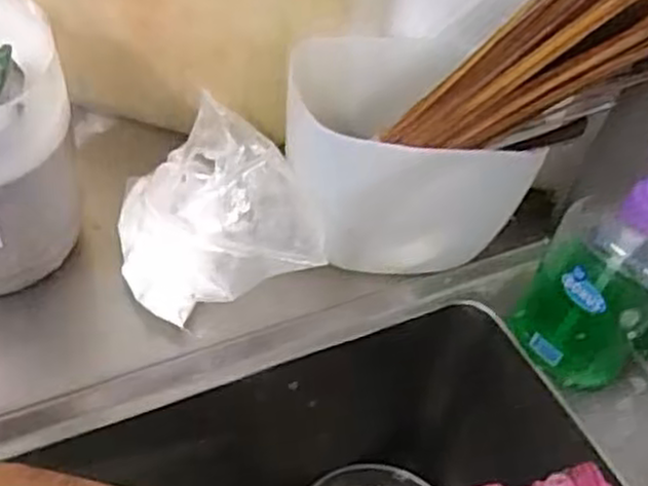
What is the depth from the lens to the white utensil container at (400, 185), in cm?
59.6
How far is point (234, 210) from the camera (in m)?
0.558
